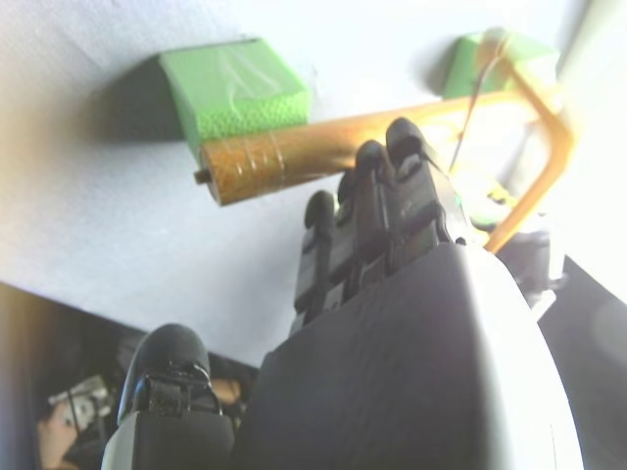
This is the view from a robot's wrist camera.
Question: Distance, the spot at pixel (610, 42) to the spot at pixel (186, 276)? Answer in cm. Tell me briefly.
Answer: Estimated: 50.2 centimetres.

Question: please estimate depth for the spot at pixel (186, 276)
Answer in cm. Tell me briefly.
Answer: Depth: 31.6 centimetres.

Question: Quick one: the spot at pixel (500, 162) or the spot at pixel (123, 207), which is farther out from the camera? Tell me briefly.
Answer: The spot at pixel (500, 162) lies farther out.

